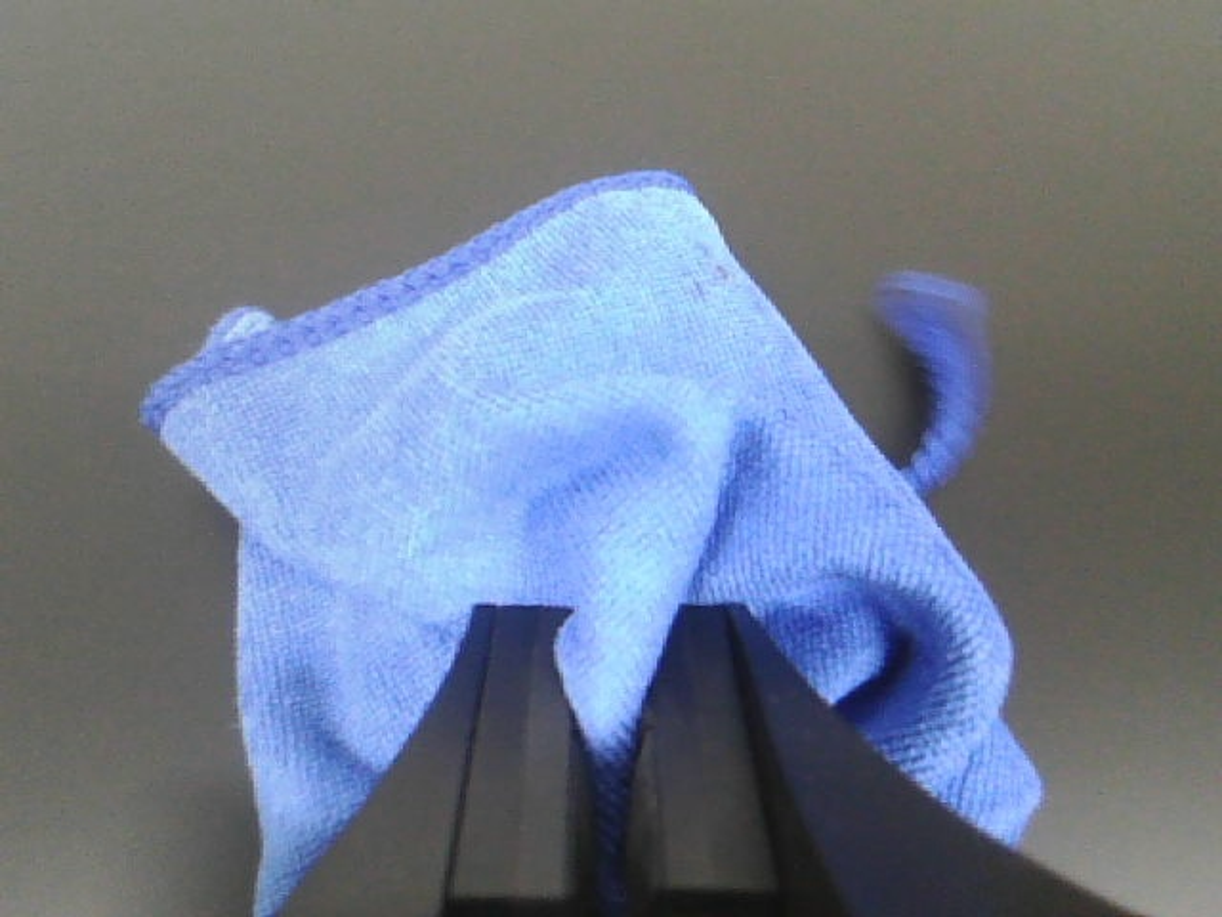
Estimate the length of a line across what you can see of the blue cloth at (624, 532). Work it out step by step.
Actual size ≈ 10.5 cm
Edge pixels: (239, 578), (922, 497)
Apparent size = √((922 - 239)² + (578 - 497)²) = 688 px
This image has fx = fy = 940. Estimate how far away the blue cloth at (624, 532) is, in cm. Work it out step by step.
Depth = focal length × actual size / apparent size = 940 × 10.5 / 688 = 14.3 cm
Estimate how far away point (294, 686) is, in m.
0.140
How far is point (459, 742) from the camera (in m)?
0.086
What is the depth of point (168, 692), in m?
0.147
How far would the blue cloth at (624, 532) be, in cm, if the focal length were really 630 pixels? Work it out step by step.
Depth = focal length × actual size / apparent size = 630 × 10.5 / 688 = 9.6 cm
